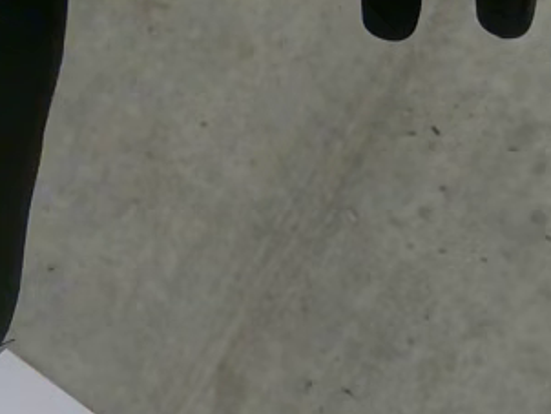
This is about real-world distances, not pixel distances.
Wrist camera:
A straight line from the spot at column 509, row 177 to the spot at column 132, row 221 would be 38.8 cm long.
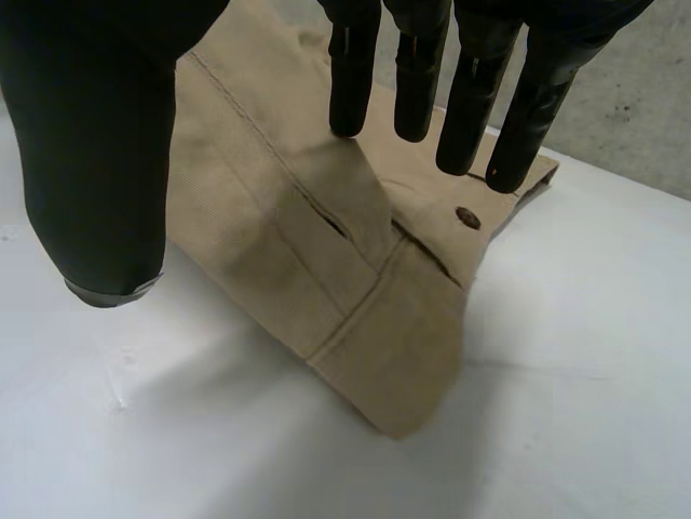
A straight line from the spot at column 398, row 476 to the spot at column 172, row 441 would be 6.9 cm long.
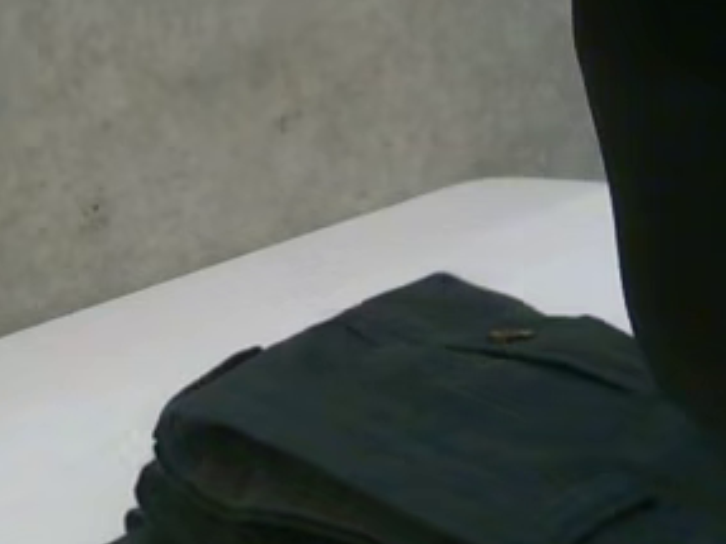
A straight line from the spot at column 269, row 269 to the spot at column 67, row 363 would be 21.7 cm long.
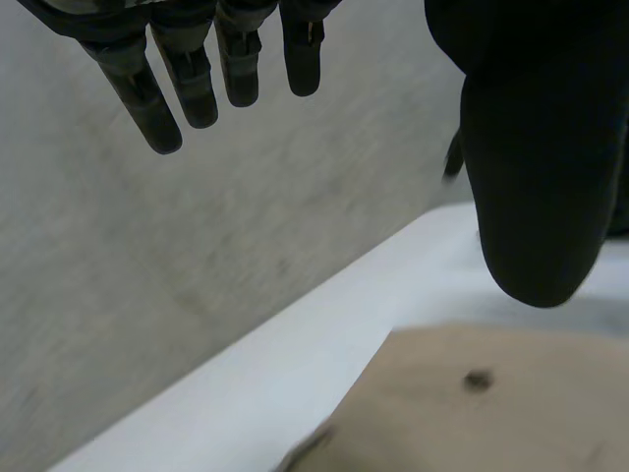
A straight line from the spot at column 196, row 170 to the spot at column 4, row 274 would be 30.2 cm long.
